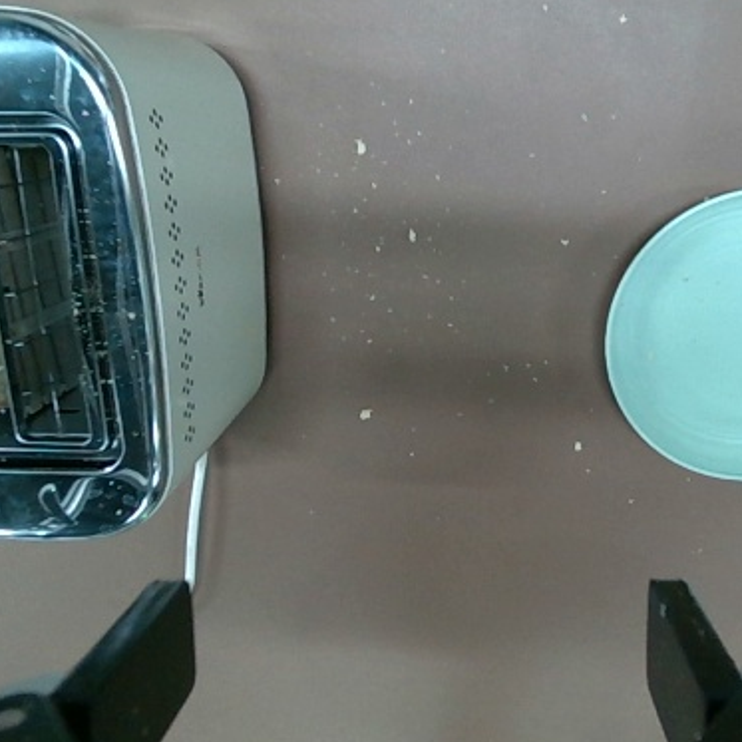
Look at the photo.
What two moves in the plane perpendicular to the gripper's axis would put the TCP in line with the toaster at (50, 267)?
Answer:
It's 7.7 in left and 2.4 in up.
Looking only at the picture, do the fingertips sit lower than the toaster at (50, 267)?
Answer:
Yes.
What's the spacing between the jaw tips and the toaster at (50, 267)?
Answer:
It's 11.7 in.
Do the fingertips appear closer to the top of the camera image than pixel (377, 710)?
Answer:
Yes.
